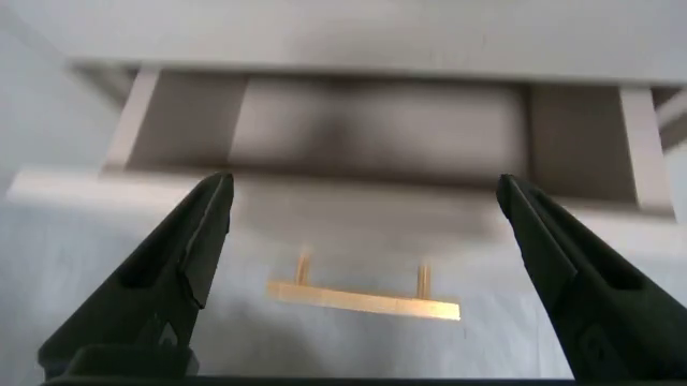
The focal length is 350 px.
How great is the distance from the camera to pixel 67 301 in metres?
0.748

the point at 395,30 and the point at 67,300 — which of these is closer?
the point at 395,30

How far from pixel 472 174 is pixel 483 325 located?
39.7cm

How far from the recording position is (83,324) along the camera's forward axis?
2.99 inches

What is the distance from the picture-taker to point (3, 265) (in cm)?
79.7

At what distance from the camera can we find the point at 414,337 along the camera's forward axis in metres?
0.632

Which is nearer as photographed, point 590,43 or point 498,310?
point 590,43

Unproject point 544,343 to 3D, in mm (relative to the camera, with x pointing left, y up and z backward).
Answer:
(-358, -268, -615)

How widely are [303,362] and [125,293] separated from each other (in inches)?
24.97

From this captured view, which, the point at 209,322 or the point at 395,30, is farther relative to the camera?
the point at 209,322

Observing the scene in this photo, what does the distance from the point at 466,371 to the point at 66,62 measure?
67.2cm

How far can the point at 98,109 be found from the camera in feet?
0.870

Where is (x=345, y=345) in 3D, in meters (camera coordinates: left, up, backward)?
(-0.005, -0.282, -0.641)

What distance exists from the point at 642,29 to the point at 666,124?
114 mm

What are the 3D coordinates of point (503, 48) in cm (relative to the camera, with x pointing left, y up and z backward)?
(-7.8, 7.0, -16.8)

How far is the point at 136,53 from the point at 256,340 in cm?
59.2

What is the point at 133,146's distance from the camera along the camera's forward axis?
0.827 feet

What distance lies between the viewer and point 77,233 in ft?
2.577

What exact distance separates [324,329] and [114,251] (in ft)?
1.626

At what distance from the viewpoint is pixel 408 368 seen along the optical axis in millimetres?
616

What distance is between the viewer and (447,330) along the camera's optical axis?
631 mm
